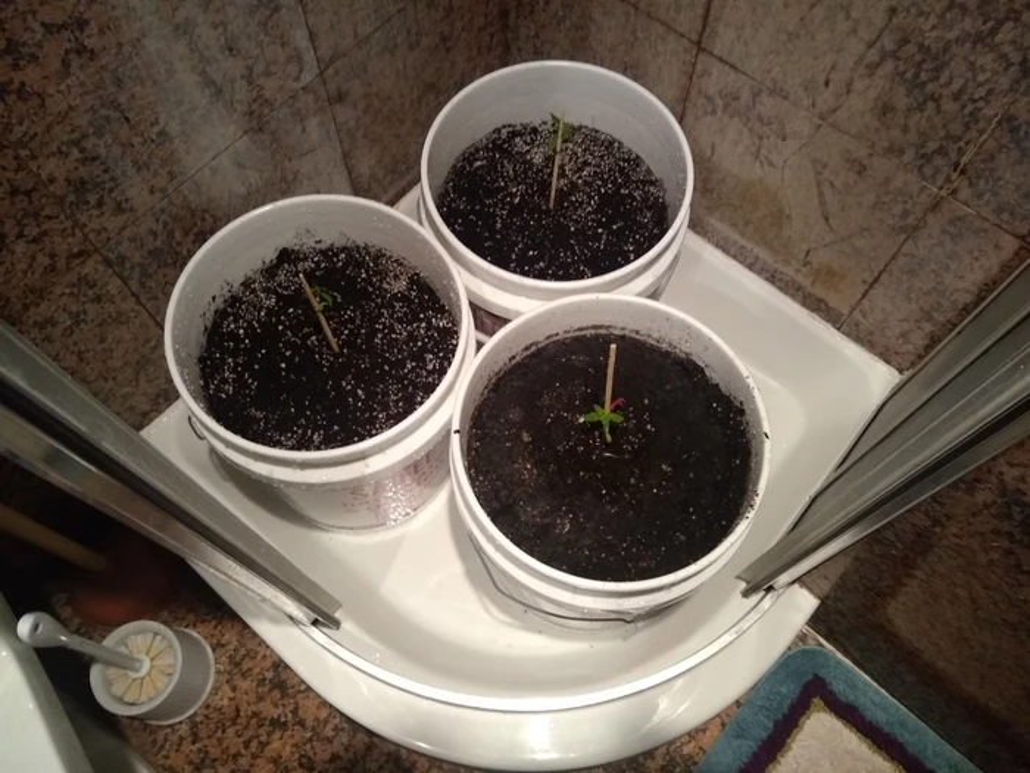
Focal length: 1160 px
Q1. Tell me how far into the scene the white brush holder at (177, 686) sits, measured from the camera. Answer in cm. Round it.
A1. 125 centimeters

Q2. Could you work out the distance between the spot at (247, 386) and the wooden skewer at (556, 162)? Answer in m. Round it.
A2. 0.40 meters

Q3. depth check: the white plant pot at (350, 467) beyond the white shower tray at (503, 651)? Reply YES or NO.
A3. NO

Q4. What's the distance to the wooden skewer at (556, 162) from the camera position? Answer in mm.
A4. 1225 millimeters

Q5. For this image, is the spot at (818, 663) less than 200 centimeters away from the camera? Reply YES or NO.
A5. YES

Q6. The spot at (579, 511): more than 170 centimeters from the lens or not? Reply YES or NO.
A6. NO

